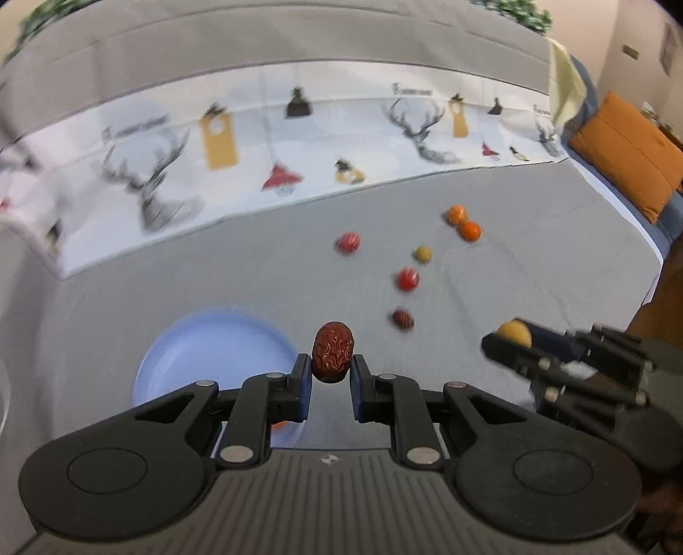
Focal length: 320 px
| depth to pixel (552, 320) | 43.2 centimeters |
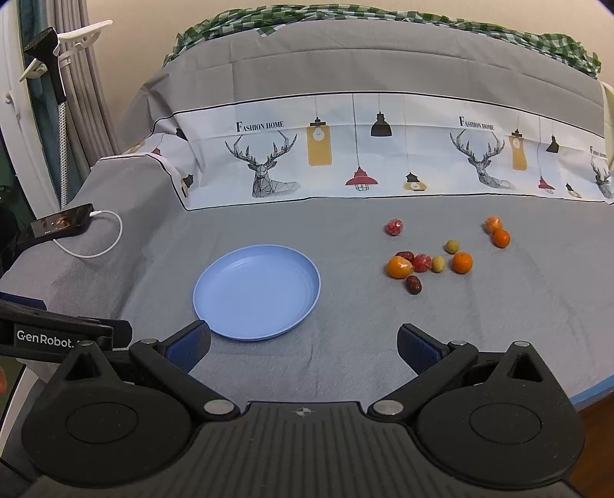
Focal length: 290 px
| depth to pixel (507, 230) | 51.6 centimeters |
